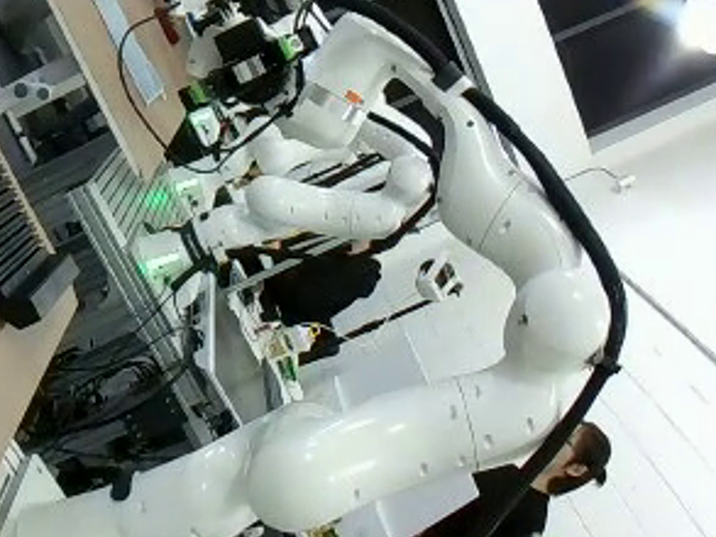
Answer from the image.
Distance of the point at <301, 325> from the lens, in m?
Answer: ~3.352 meters
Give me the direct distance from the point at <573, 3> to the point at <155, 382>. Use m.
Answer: ~3.602 meters
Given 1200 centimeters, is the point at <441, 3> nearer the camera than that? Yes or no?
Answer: yes
